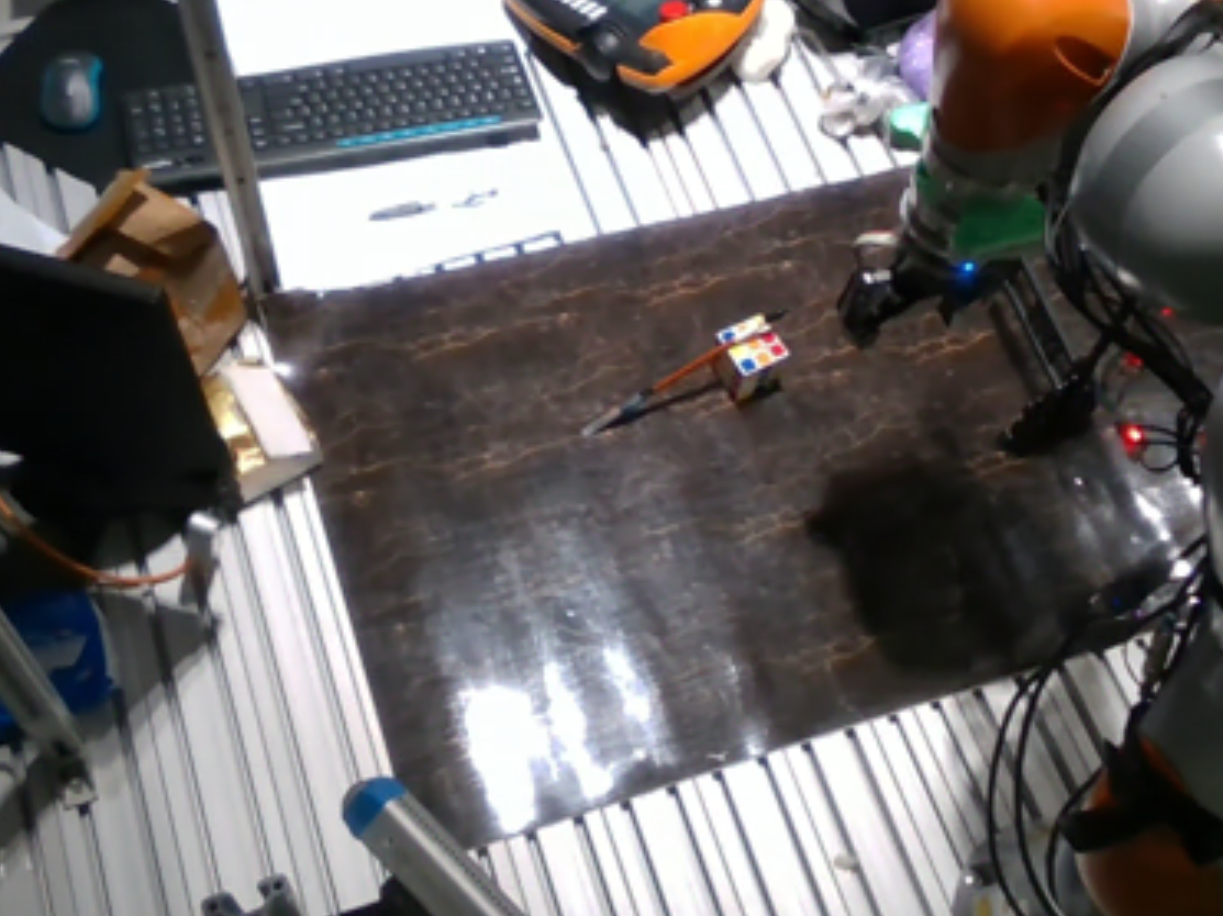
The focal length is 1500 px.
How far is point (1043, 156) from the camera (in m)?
1.054
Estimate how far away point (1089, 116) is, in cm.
101.1
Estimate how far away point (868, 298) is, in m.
1.240
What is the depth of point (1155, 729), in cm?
94.1
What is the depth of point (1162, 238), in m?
0.840
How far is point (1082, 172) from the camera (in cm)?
89.2
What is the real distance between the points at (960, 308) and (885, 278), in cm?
11.4
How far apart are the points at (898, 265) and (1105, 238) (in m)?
0.357
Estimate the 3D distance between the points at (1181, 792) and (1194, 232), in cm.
34.1
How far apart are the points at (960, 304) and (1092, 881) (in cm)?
54.3
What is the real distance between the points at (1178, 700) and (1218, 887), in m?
0.120
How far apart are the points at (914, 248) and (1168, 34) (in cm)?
26.8
